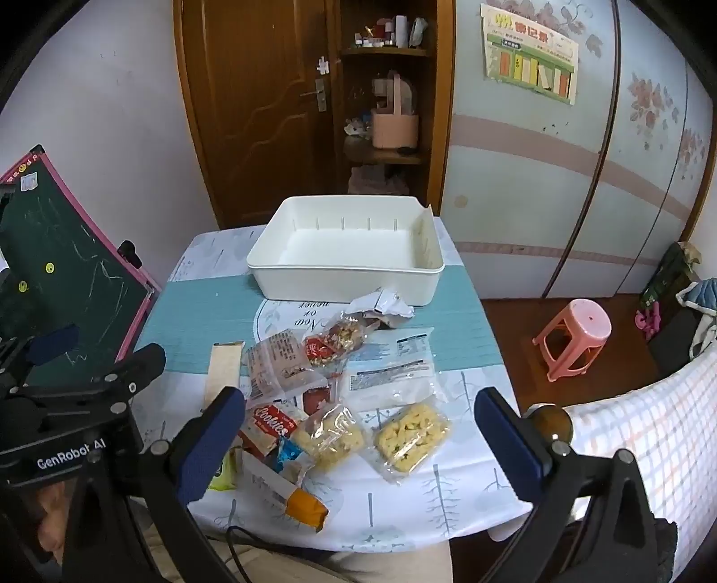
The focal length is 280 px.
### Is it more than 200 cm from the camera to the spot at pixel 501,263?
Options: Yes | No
No

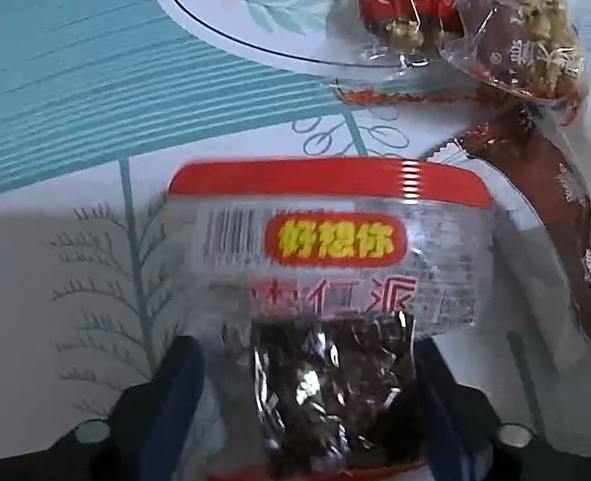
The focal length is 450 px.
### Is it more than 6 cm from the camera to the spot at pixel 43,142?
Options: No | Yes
Yes

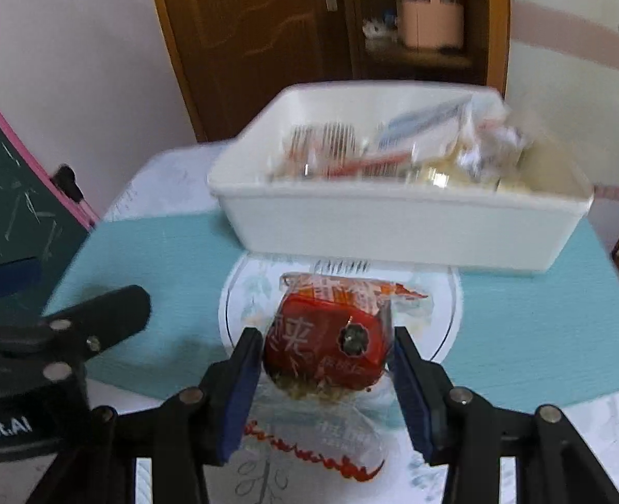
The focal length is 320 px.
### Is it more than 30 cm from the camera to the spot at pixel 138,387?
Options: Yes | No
No

